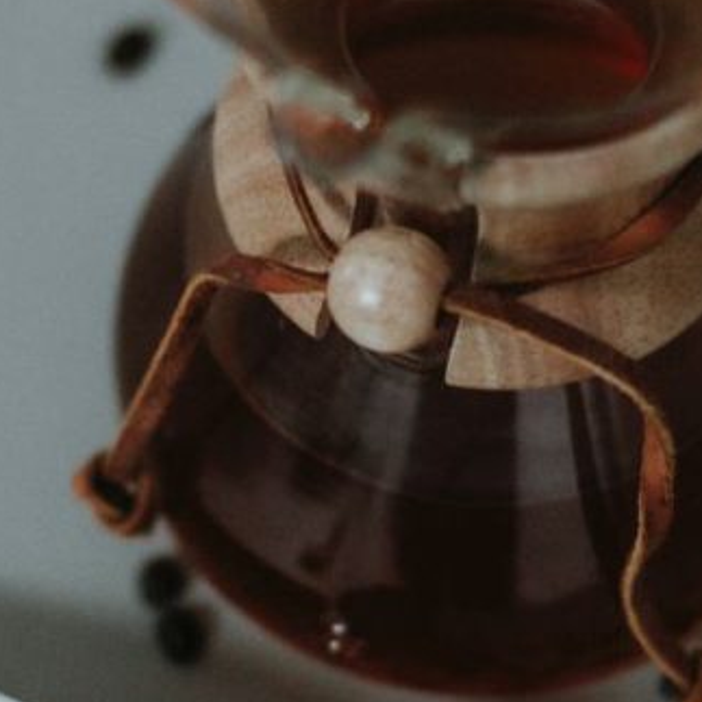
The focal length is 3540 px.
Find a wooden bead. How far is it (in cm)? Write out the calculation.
Pixel: (387, 290)
Endpoints: (372, 351), (405, 229)
Apparent span = √((405 - 372)² + (351 - 229)²) = 126 px
Actual span ≈ 2.1 cm
Distance = focal length · actual span / apparent span = 3540 · 2.1 / 126 = 59.0 cm
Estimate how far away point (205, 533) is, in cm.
71.7
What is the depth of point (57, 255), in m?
0.802
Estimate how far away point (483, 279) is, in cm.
61.7
